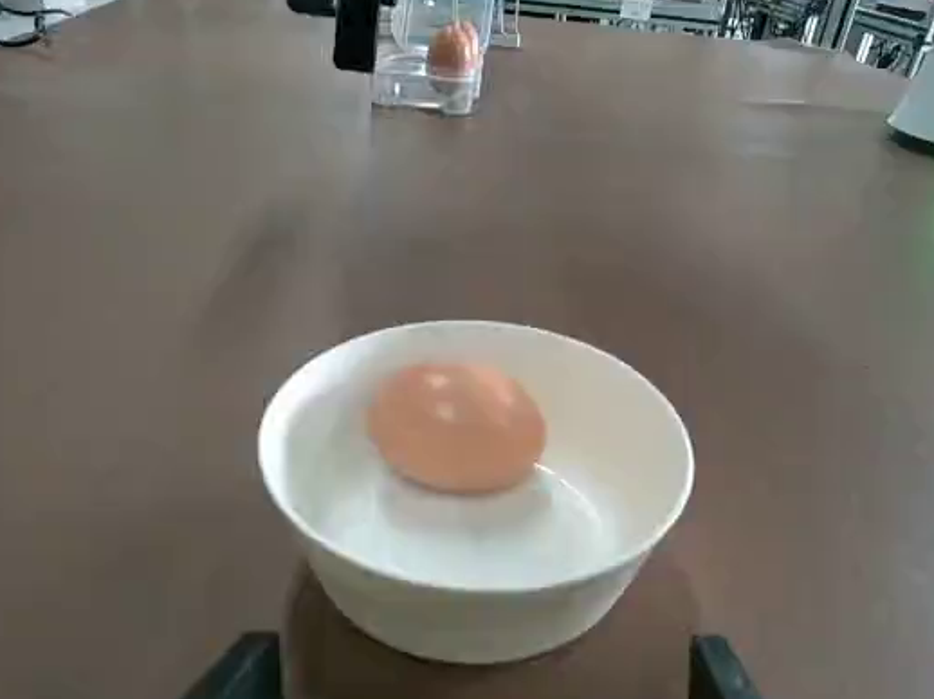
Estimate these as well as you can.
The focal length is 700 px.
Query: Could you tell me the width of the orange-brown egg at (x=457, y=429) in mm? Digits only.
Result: 54
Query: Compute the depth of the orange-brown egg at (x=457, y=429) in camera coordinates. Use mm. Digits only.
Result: 208
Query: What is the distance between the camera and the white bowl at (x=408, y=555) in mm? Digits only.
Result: 203
